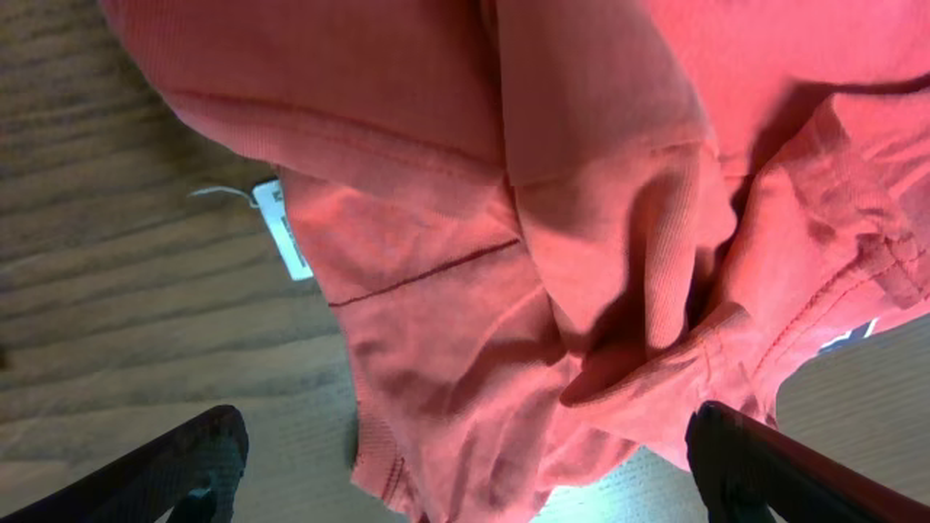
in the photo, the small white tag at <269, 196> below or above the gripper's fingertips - Above.
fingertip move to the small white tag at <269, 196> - Left by 0.060 metres, then up by 0.027 metres, then forward by 0.067 metres.
